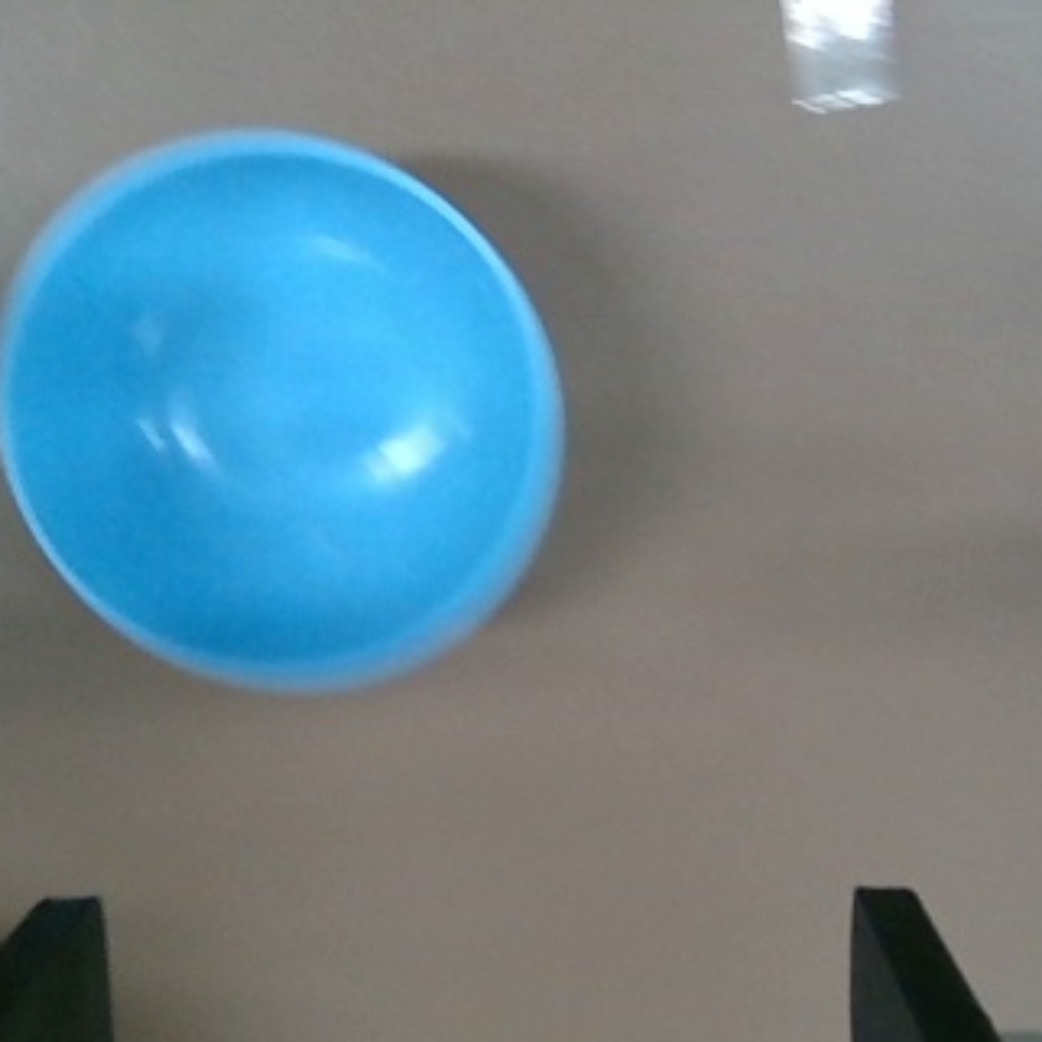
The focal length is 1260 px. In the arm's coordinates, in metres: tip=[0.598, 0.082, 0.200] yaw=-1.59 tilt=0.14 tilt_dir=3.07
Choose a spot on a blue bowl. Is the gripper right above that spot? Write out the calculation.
Blue bowl: pixel (277, 397)
Spot straight below the gripper: (526, 565)
Gap right in the image ≈ -0.069 m
Gap up in the image ≈ 0.034 m
Image right, in the arm's axes = (cos(yaw), sin(yaw)) = (cos(-1.59), sin(-1.59)) = (-0.019, -1.000)
Image up, in the arm's axes = (-sin(yaw), cos(yaw)) = (1.000, -0.019)
Move = gap right × image right + gap up × image up = -0.069 × (-0.019, -1.000) + 0.034 × (1.000, -0.019) = (0.035, 0.068) m
New position = tip + move = (0.598, 0.082) + (0.035, 0.068) = (0.633, 0.150) m
Distance to move = √(0.035² + 0.068²) = 0.076 m
Lined up (within 0.02 m)? 0.076 ≥ 0.02, so no
